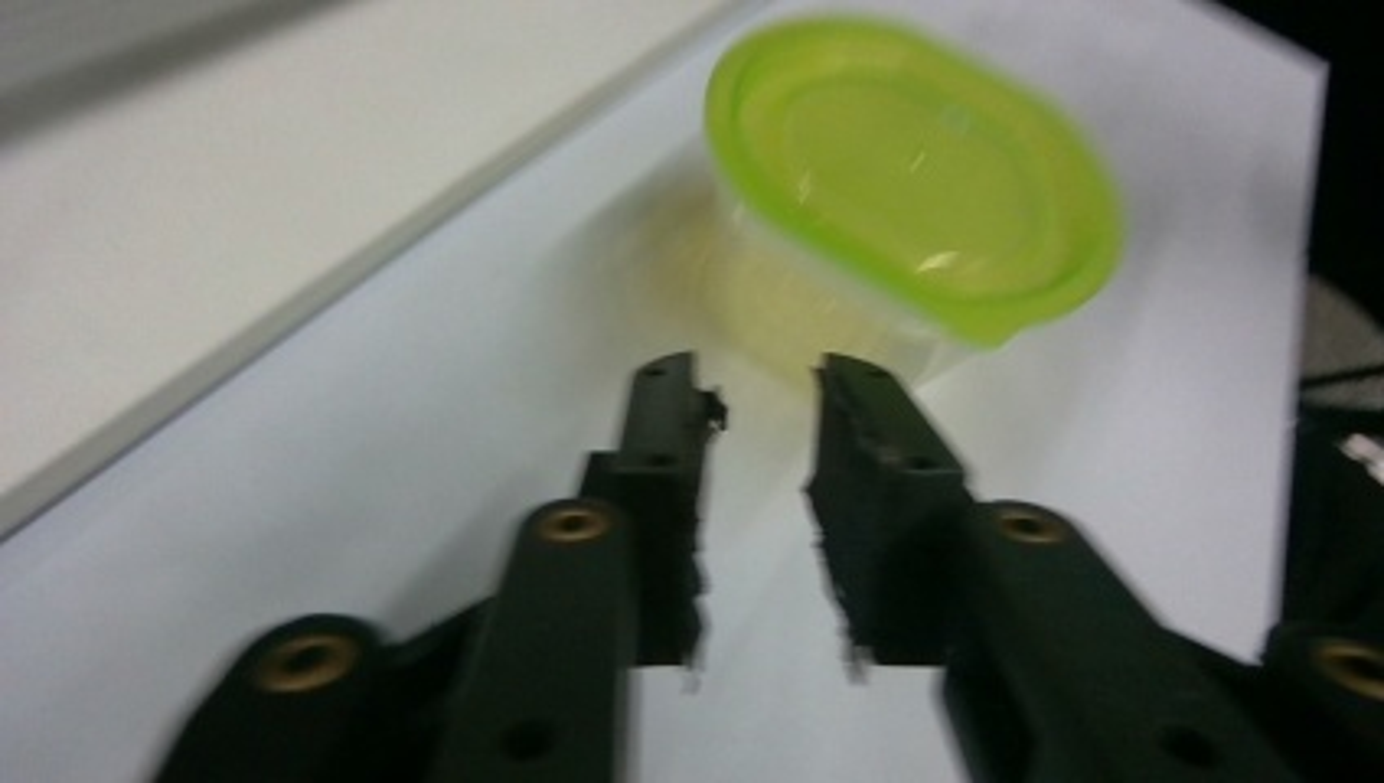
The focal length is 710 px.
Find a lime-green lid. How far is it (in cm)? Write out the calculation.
Pixel: (912, 181)
Edge pixels: (730, 52), (1102, 283)
Size in pixels = √((1102 - 730)² + (283 - 52)²) = 438 px
Actual size ≈ 10.1 cm
Depth = focal length · actual size / size in pixels = 710 · 10.1 / 438 = 16.4 cm
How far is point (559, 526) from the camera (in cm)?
7.4
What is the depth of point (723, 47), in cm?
28.4
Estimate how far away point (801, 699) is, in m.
0.154
